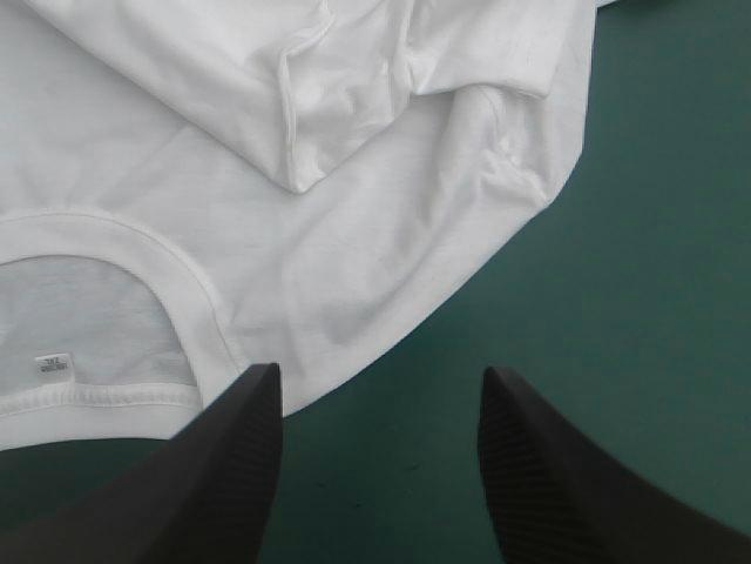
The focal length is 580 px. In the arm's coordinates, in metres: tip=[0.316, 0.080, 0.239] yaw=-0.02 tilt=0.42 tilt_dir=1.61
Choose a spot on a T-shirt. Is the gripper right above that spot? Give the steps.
T-shirt: at (243, 182)
Going straight down, the gripper lands at: (383, 341)
Offset right in the picture ≈ -0.069 m
Offset up in the picture ≈ 0.075 m
Picture right, in the arm's axes = (cos(yaw), sin(yaw)) = (cos(-0.02), sin(-0.02)) = (1.000, -0.020)
Picture up, in the arm's axes = (-sin(yaw), cos(yaw)) = (0.020, 1.000)
Move = offset right × picture right + offset up × picture up = -0.069 × (1.000, -0.020) + 0.075 × (0.020, 1.000) = (-0.068, 0.076) m
New position = tip + move = (0.316, 0.080) + (-0.068, 0.076) = (0.248, 0.156) m
Length of the move = √((-0.068)² + 0.076²) = 0.102 m
Lined up (within 0.02 m)? 0.102 ≥ 0.02, so no
